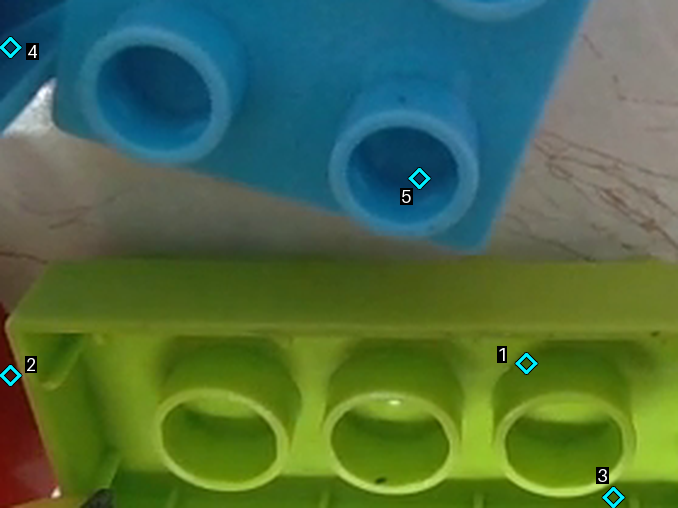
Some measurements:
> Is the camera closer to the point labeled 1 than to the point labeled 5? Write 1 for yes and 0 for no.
0
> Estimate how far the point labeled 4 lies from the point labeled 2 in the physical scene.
About 4.1 cm.
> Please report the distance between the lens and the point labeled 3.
About 9.8 cm.
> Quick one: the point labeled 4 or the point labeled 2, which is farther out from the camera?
The point labeled 2.
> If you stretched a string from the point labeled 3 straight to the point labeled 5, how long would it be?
About 5.1 cm.
